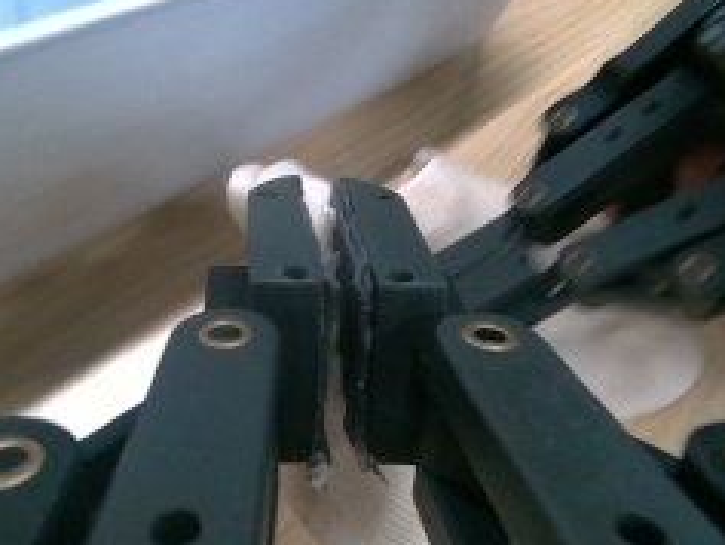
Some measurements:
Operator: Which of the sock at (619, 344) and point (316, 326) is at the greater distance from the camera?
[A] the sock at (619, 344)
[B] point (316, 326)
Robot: A
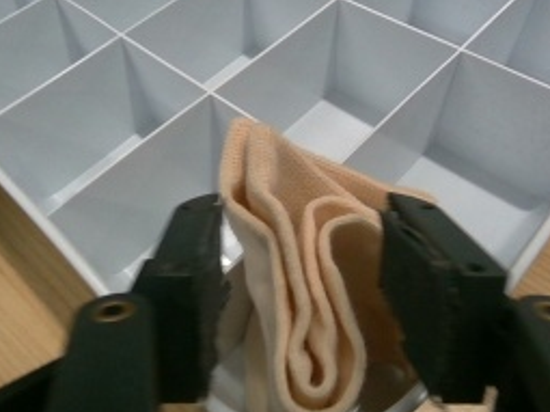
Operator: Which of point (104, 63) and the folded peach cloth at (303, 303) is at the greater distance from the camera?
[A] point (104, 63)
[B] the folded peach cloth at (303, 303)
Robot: A
